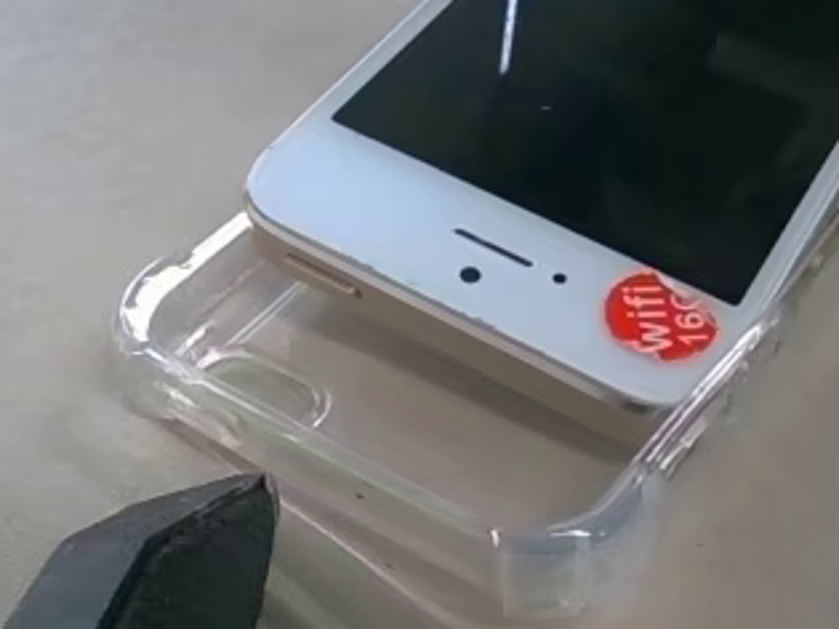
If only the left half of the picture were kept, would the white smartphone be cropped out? Yes.
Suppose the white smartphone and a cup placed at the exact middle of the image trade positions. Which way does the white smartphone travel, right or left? Left.
